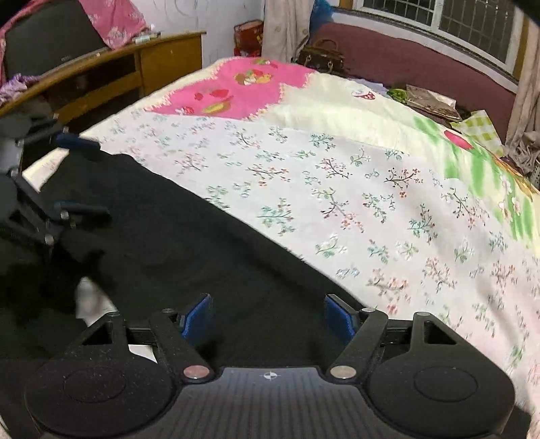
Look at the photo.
[request] Estimate depth: point (254, 65). Report lengths in centimeters.
[reply] ~66.4 cm.
[request] So how far away from us is point (343, 130) in this picture? Report lengths in centimeters.
[reply] ~39.2 cm.
[request] How far is point (122, 89) located from point (469, 214)? Report lengths in centimeters.
[reply] ~115.5 cm.
[request] Is point (360, 117) or point (155, 257) the nearer one?
[reply] Point (155, 257).
